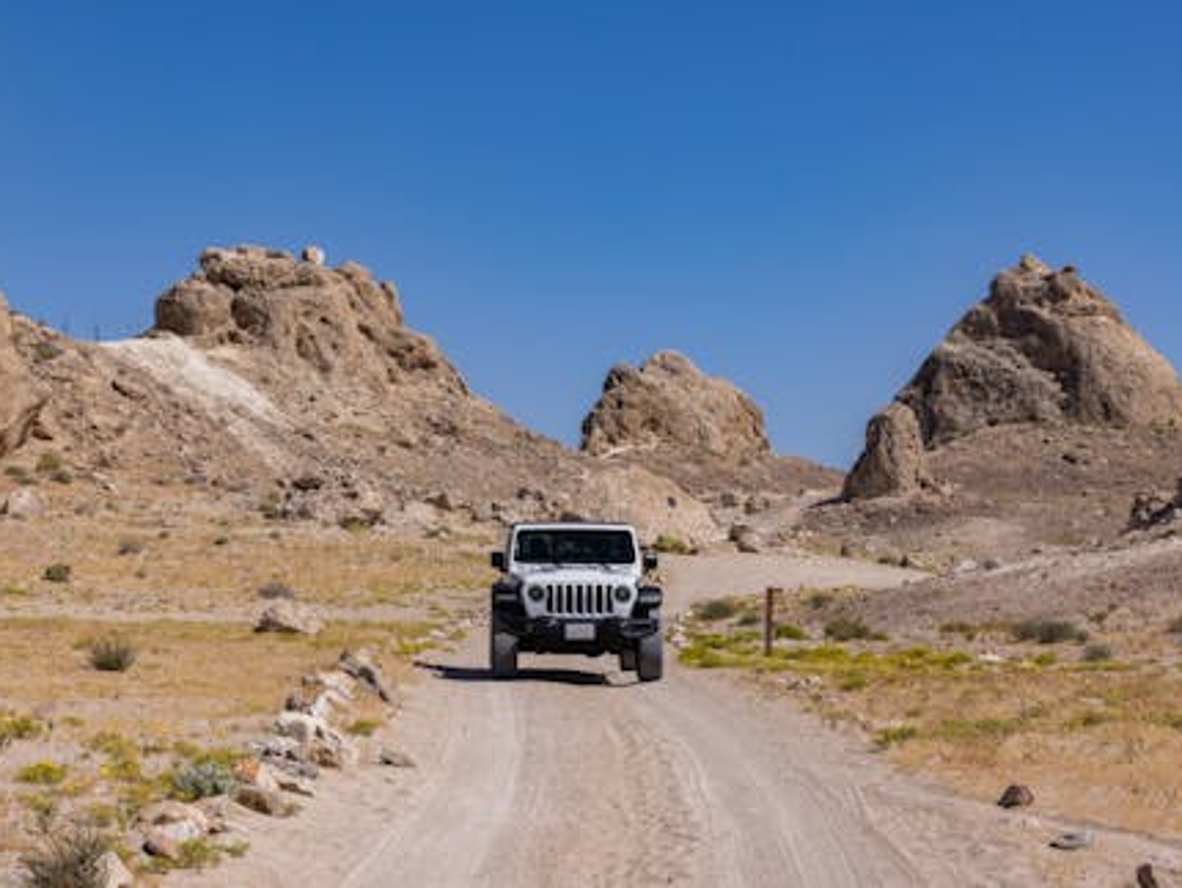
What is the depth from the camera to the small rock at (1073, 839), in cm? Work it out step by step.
Edge pixels: (1048, 841), (1093, 840)
Real size parallel to the image plane ≈ 36.2 cm
Apparent size = √((1093 - 1048)² + (841 - 840)²) = 45 px
Focal length ≈ 1370 px
Depth = focal length · real size / apparent size = 1370 · 36.2 / 45 = 1102.1 cm
